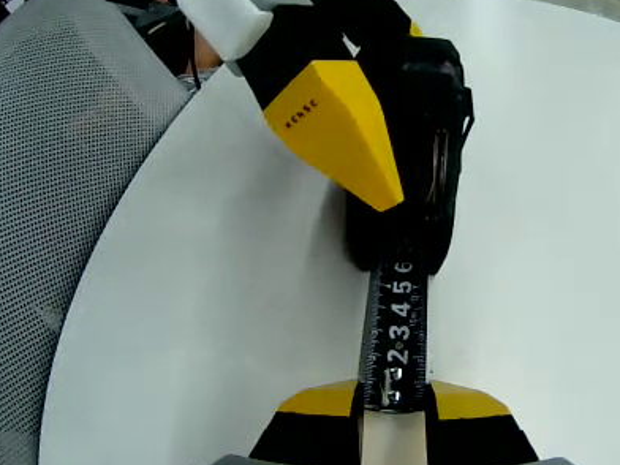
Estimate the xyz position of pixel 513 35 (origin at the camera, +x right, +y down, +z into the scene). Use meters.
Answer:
(0.197, -0.206, 0.254)

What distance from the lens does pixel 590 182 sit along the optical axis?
0.476 feet

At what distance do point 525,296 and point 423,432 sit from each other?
0.249ft

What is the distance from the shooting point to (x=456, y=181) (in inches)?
4.46

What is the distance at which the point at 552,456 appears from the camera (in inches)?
3.36

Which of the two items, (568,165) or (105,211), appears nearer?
(568,165)

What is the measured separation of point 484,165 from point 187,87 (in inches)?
11.61

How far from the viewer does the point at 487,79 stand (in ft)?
0.709

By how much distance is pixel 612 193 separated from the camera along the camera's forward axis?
137mm

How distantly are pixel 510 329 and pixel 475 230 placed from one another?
54mm

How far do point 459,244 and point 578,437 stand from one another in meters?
0.109

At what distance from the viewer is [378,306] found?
0.123 metres

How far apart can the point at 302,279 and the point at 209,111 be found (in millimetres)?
193

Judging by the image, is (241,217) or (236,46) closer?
(236,46)

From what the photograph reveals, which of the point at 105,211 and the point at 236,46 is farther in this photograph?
the point at 105,211

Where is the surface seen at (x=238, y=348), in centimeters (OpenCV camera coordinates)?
(-3.6, 5.4, 15.0)

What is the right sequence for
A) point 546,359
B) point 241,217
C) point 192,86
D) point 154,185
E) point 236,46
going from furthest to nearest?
point 192,86 > point 154,185 > point 241,217 > point 546,359 > point 236,46

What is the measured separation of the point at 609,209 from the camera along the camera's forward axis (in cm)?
13.3

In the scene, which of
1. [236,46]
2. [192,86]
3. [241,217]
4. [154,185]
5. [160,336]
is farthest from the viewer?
[192,86]

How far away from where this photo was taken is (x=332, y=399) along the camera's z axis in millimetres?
93

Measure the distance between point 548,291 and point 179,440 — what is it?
0.188 metres

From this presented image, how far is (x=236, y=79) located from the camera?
299 millimetres

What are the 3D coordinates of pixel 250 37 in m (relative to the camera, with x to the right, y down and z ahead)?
(-0.020, -0.055, 0.084)
